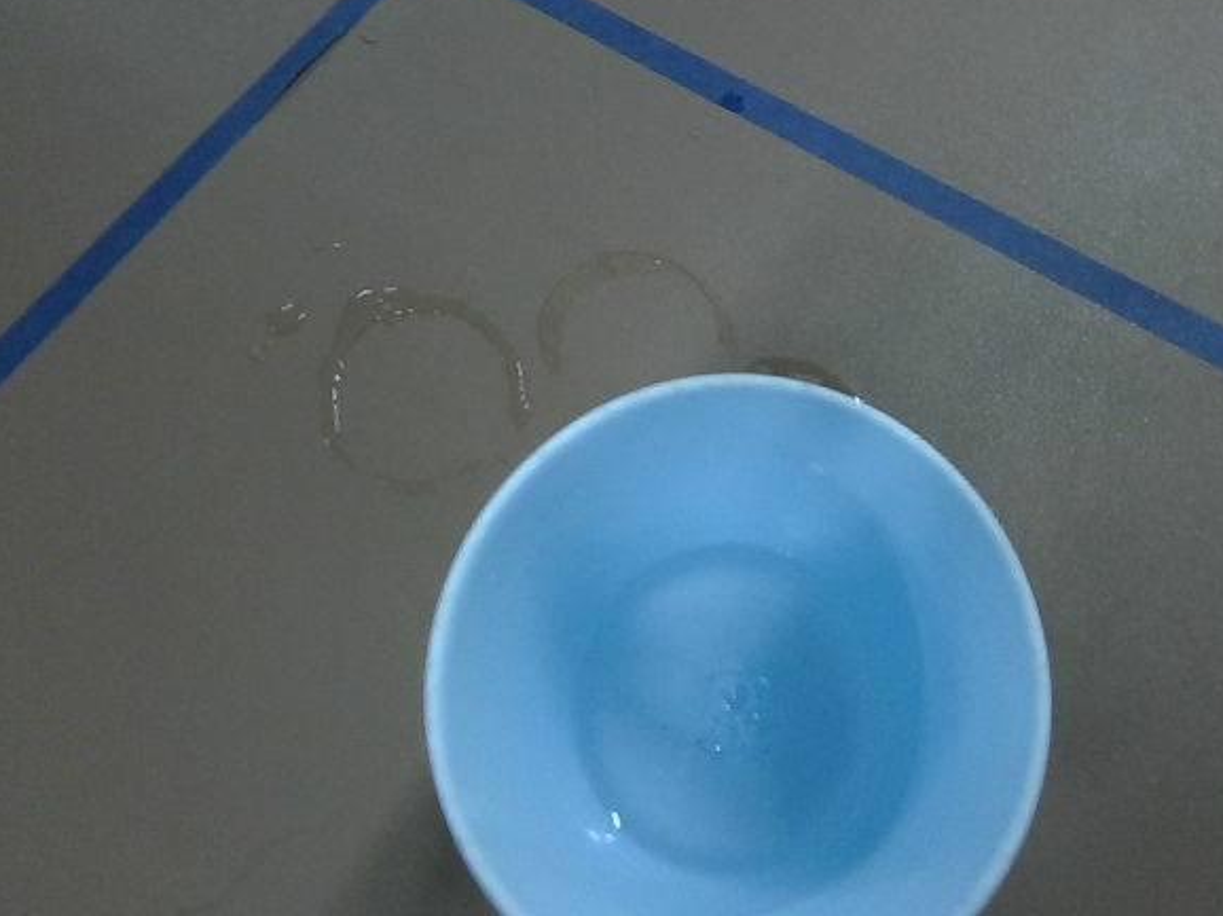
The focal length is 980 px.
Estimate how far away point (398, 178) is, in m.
0.247
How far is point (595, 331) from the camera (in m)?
0.230
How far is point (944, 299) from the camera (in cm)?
22.9
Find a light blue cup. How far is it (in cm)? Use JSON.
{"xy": [739, 656], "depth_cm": 19.6}
